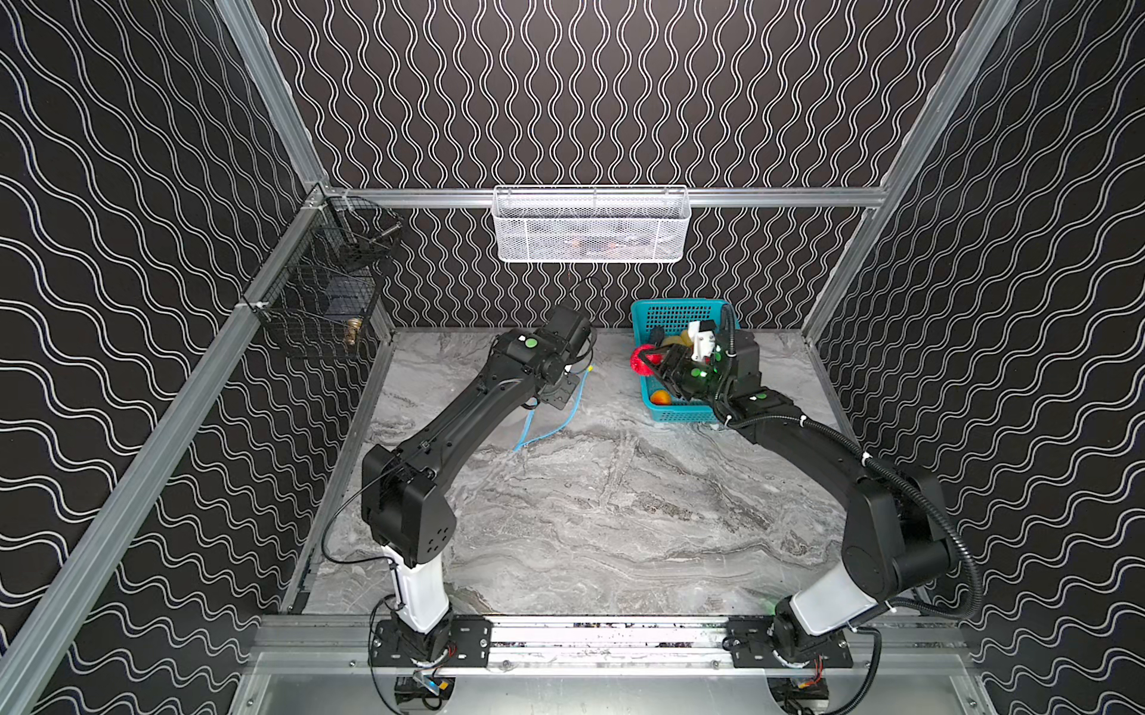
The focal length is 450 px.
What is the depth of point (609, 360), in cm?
116.6
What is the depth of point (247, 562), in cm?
74.8
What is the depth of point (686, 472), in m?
0.972
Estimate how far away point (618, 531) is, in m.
0.886
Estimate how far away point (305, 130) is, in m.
0.851
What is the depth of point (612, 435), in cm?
102.5
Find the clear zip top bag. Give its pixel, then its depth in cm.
(546, 419), 106.1 cm
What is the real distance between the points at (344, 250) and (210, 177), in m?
0.294
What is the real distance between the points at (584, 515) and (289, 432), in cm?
59.8
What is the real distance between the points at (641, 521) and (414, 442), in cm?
55.9
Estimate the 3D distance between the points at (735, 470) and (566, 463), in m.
0.371
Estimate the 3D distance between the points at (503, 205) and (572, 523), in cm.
67.7
